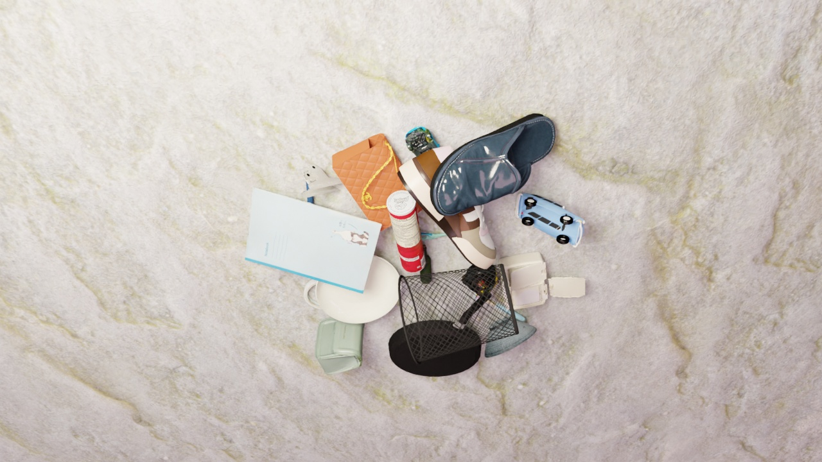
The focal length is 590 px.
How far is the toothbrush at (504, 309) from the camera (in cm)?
136.2
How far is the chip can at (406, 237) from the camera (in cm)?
112.4
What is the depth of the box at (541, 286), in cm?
129.0
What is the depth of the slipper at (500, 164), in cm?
99.3
